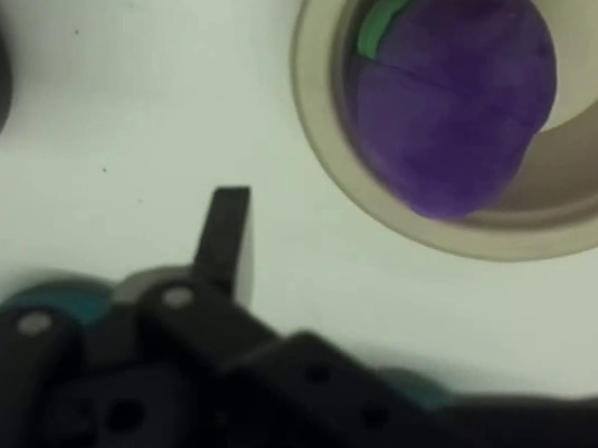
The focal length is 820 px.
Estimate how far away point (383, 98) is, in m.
0.269
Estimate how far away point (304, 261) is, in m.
0.381
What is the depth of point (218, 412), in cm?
10.0
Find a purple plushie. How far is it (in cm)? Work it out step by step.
Pixel: (455, 93)
Endpoints: (354, 102), (552, 102)
Size in pixels = 552 - 354 = 198 px
Real size ~ 6.5 cm
Distance from the camera = focal length * real size / size in pixels = 820 * 6.5 / 198 = 26.9 cm
